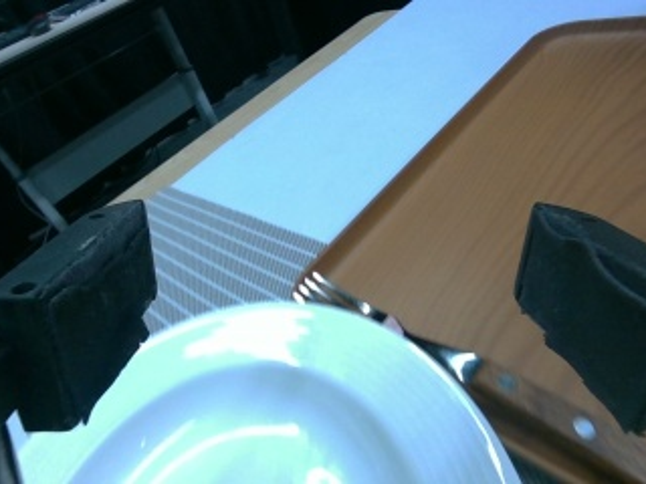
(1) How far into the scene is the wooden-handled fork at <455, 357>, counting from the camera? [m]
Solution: 0.182
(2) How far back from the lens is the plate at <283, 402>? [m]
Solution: 0.192
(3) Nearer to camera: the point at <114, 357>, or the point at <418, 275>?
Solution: point at <114, 357>
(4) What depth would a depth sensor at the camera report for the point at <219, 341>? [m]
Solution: 0.209
